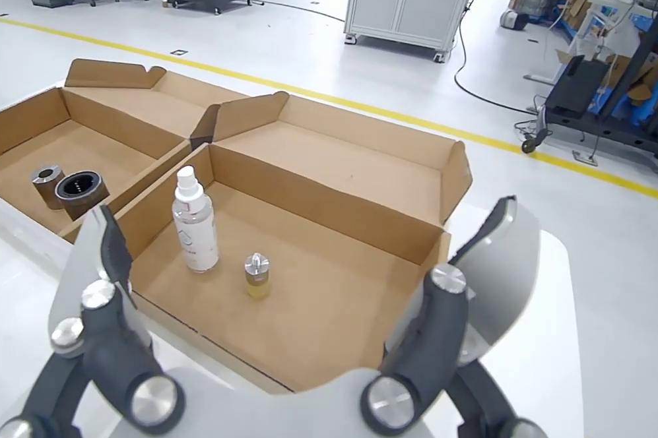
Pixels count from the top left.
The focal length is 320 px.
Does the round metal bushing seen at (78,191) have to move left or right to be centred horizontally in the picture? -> right
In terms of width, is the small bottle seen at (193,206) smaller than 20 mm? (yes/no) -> No
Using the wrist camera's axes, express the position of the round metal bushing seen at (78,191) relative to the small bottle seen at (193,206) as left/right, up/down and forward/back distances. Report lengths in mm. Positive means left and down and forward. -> +166, -11, +83
